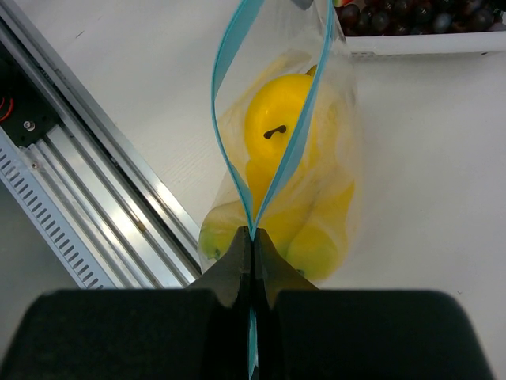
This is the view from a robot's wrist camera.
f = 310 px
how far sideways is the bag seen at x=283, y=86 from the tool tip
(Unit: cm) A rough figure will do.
right by 2 cm

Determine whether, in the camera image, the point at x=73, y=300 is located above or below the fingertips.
below

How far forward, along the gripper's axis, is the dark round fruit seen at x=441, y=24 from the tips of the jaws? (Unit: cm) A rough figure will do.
approximately 26 cm

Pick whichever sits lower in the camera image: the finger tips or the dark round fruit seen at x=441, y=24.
the finger tips

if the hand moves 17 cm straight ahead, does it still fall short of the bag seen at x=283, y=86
no

